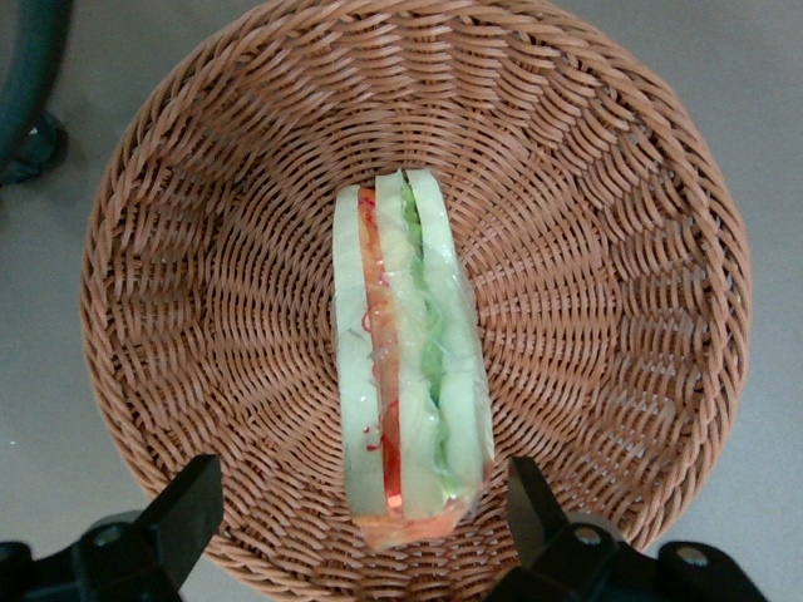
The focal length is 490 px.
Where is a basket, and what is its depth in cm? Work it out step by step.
Location: (597, 226)
Edges: (82, 300), (748, 300)
Span in pixels = 748 − 82 = 666 px
Actual span ≈ 29.0 cm
Distance from the camera = focal length × actual span ÷ span in pixels = 490 × 29.0 ÷ 666 = 21.3 cm
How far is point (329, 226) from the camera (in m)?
0.250
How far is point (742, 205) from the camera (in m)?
0.241
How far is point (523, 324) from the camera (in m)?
0.245
